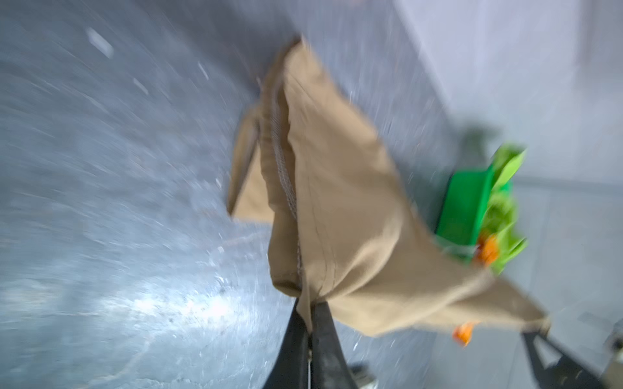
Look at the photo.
Tell me the distance between the camera and the surface at (x=178, y=157). A rough figure will do. Spell it out. Twenty-one centimetres.
In terms of distance to the camera, which is greater: the surface at (x=415, y=137) or the surface at (x=109, y=367)? The surface at (x=415, y=137).
Would you say the surface at (x=435, y=140) sits under 80 centimetres away from the camera? Yep.
In this picture, how far from the camera is the surface at (x=65, y=335)? A rough figure will do. Spell it out. Seventeen centimetres.
